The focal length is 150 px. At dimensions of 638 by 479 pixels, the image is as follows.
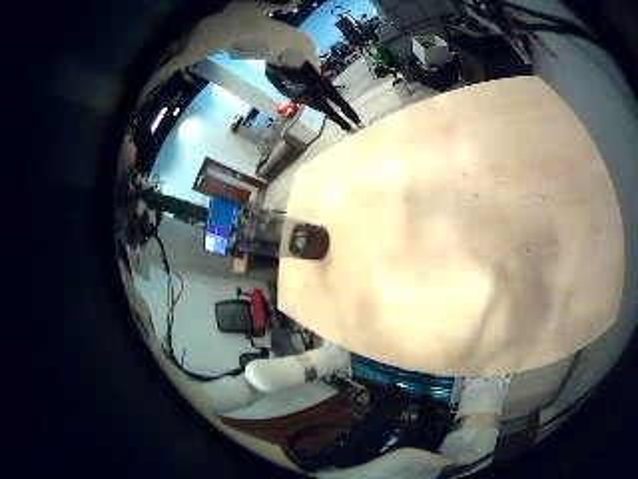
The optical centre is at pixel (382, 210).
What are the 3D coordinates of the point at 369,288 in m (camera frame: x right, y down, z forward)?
(-0.033, 0.191, 0.344)

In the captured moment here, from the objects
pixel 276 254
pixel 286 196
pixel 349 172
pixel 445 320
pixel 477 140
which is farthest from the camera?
pixel 286 196

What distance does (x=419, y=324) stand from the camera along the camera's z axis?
0.850 feet

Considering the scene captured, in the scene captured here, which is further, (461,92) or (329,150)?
(329,150)

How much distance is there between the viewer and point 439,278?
0.889 feet

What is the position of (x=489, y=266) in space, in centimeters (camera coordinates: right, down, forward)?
(19.6, 10.2, 22.9)

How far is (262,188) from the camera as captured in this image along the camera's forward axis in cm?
332.9

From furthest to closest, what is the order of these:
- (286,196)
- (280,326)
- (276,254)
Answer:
(286,196) → (280,326) → (276,254)

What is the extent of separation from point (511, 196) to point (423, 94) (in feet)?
6.025

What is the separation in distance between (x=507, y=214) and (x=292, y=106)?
3.503 metres

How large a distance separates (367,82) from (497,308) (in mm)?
3388

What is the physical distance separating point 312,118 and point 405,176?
112.51 inches

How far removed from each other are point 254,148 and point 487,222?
4801 mm

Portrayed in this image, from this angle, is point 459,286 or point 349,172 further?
point 349,172

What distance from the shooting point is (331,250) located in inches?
17.67

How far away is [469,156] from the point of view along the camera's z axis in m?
0.303

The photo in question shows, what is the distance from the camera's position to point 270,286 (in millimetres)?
1935

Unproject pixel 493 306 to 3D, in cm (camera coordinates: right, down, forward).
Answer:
(20.1, 17.3, 20.1)

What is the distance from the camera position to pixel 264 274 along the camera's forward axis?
2012mm

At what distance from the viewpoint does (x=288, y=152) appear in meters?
2.689

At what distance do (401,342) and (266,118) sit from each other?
4434 mm

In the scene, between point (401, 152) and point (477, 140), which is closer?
point (477, 140)

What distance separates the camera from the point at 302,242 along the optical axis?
380mm
